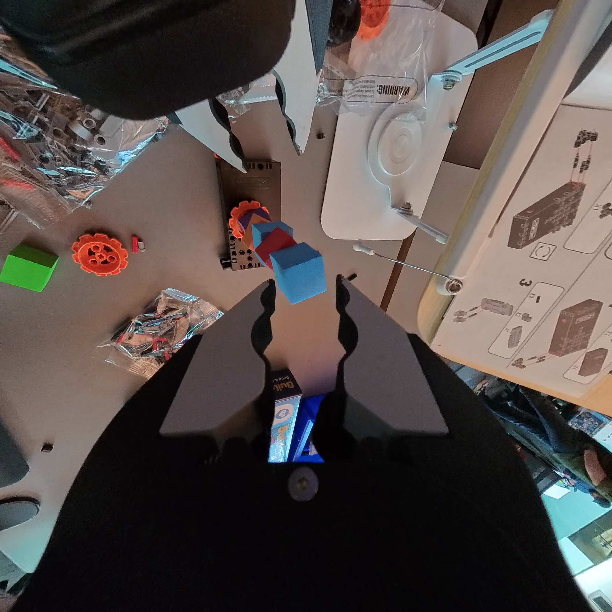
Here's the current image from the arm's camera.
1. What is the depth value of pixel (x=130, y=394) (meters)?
0.33 meters.
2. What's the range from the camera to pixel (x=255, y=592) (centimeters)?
4 centimeters.
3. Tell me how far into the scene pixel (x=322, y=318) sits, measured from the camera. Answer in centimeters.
41 centimeters.
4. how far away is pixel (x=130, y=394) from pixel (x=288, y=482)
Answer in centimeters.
37 centimeters.
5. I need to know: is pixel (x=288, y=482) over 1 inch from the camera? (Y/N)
Y.
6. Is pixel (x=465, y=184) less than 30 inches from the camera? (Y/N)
Y.
